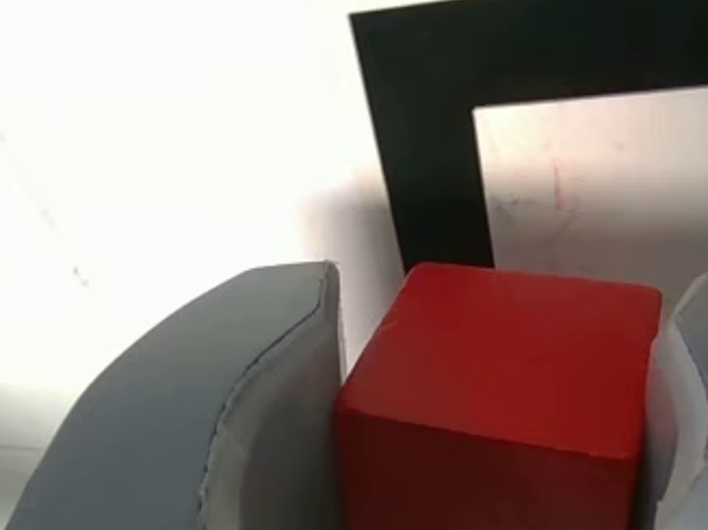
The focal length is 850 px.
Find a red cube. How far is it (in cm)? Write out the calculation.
Location: (488, 425)
Opposite edges: (333, 423), (637, 456)
Apparent size = √((637 - 333)² + (456 - 423)²) = 306 px
Physical size ≈ 3.7 cm
Depth = focal length · physical size / apparent size = 850 · 3.7 / 306 = 10.3 cm
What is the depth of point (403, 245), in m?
0.164
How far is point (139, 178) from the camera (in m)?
0.171
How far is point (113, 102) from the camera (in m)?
0.161
